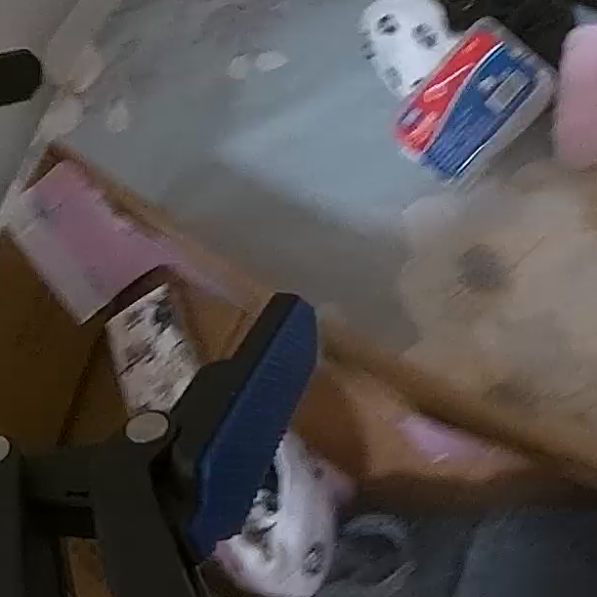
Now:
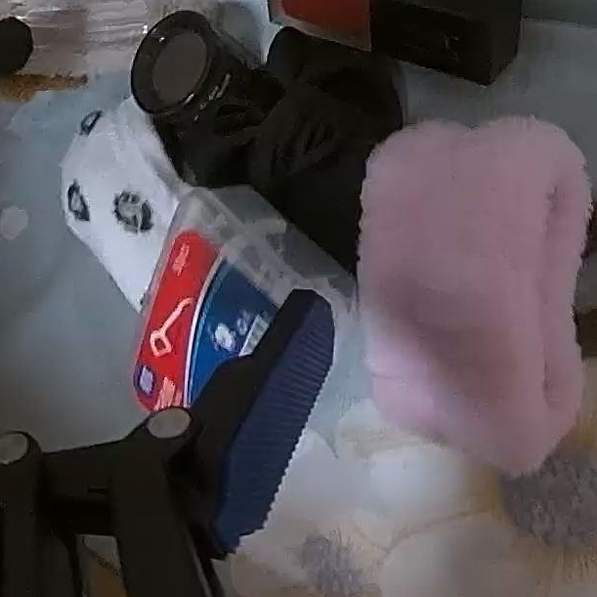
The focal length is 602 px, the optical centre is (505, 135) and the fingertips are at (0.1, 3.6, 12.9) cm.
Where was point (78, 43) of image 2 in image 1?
out of view
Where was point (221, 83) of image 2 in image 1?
out of view
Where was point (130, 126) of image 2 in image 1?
out of view
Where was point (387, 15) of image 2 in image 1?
out of view
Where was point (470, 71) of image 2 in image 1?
out of view
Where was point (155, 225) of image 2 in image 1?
[438, 44]
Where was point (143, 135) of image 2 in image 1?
[434, 4]
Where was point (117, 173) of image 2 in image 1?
[418, 16]
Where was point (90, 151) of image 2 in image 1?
[399, 3]
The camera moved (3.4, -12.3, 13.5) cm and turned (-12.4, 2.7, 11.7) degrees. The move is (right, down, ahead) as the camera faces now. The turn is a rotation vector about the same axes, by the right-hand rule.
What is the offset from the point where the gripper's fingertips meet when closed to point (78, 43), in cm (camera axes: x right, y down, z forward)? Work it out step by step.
Match in image 1: out of view, so can't triangulate
Depth by eye ≈ 17.4 cm
Right of the camera ≈ -15.3 cm
Down from the camera ≈ -3.3 cm
Offset = (right, down, depth) − fingertips = (-15.3, -3.3, 17.4) − (0.1, 3.6, 12.9) = (-15.4, -6.9, 4.5) cm
Between the fingers? no
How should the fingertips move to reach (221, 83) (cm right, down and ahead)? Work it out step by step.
Match in image 1: out of view, so can't triangulate
Depth by eye ≈ 15.7 cm
Right of the camera ≈ -8.1 cm
Down from the camera ≈ -1.5 cm
Offset = (right, down, depth) − fingertips = (-8.1, -1.5, 15.7) − (0.1, 3.6, 12.9) = (-8.2, -5.1, 2.8) cm
Between the fingers? no
